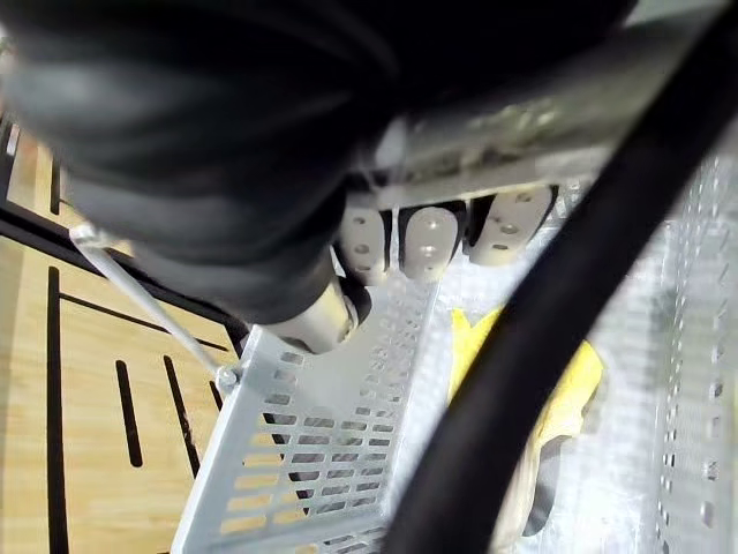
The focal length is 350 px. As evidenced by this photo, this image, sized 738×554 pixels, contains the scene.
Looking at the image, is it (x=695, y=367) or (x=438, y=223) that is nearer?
(x=438, y=223)

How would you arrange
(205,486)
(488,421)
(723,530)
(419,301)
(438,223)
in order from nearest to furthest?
1. (488,421)
2. (438,223)
3. (723,530)
4. (205,486)
5. (419,301)

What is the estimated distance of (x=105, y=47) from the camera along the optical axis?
3.9 cm

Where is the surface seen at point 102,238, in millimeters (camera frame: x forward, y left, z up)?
(134, 99, 20)

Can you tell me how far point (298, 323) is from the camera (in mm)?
92

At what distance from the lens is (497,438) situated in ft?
0.144

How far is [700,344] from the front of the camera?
175 mm

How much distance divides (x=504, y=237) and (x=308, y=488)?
0.228 meters

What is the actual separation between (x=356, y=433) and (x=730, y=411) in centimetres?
21.8

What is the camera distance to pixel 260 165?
5.3 cm

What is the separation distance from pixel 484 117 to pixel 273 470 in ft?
0.747

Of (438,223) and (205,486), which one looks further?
(205,486)

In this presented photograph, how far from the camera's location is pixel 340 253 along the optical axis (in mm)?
99

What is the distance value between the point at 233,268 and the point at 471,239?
0.068m

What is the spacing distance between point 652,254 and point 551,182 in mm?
248

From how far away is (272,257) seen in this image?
0.065 m

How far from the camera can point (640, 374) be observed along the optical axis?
0.771 feet

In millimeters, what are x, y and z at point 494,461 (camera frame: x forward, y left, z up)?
(43, -17, -21)

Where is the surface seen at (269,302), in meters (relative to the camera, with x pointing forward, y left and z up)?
(0.077, 0.020, -0.003)

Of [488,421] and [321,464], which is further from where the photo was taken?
[321,464]

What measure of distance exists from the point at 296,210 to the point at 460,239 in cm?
5.6

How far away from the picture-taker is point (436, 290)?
1.147ft

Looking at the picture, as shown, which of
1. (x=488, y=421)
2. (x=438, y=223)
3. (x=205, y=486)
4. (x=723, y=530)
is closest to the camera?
(x=488, y=421)
